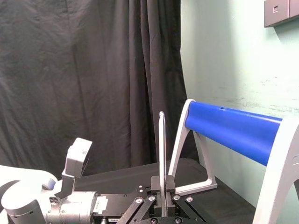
The spot at pixel [41, 99] lies at roughly 120.5 centimeters from the camera.
Of the spot at pixel [11, 42] and the spot at pixel [175, 135], the camera is closer to the spot at pixel [175, 135].
From the look of it, the spot at pixel [231, 214] is 44.7 centimeters from the camera.
Between the spot at pixel [106, 140] and the spot at pixel [231, 195], the lens is nearest to the spot at pixel [231, 195].
The actual distance between the spot at pixel [231, 214] and the spot at pixel [209, 72] is close to 75.8 centimeters.
From the lens, the spot at pixel [209, 72] is about 102.1 centimeters away.
